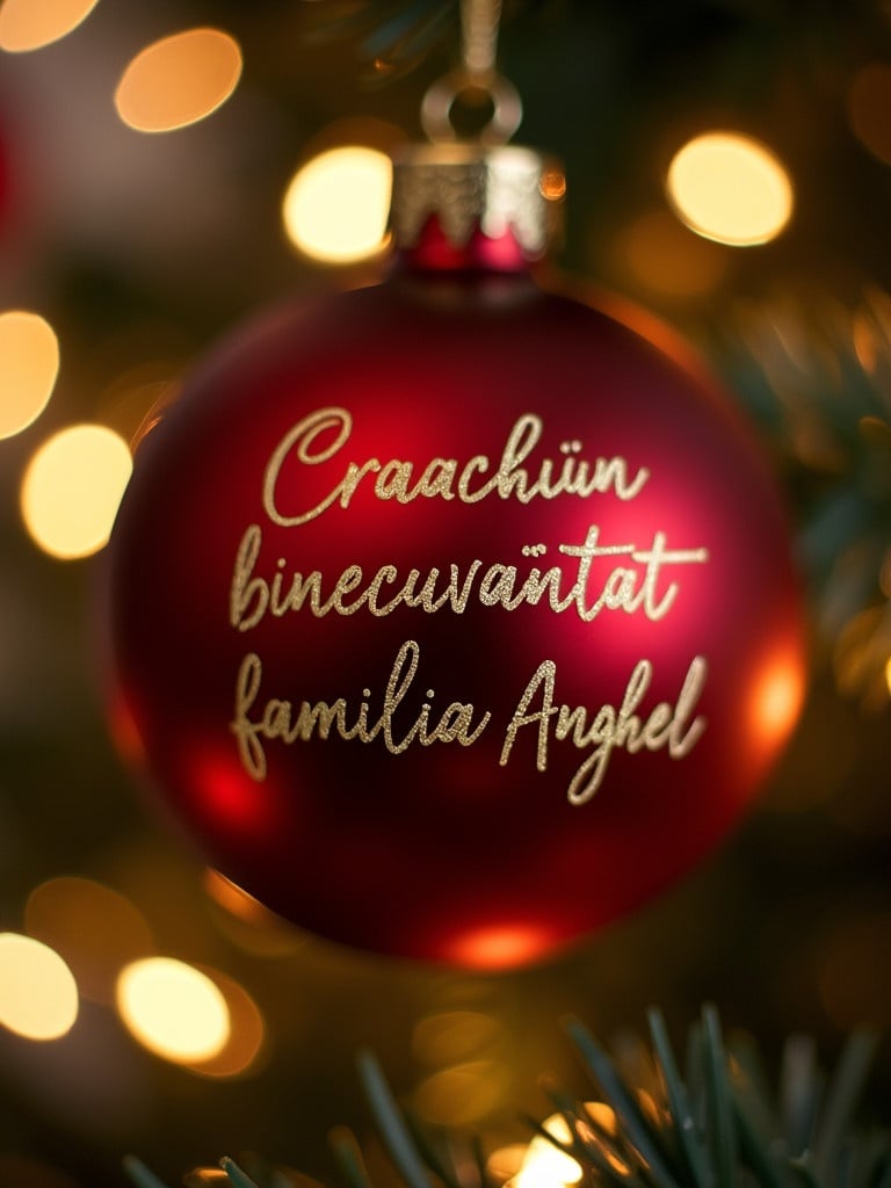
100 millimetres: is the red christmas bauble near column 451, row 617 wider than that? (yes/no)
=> no
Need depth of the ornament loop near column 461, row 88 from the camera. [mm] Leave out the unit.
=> 236
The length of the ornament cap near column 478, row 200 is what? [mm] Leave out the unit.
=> 20
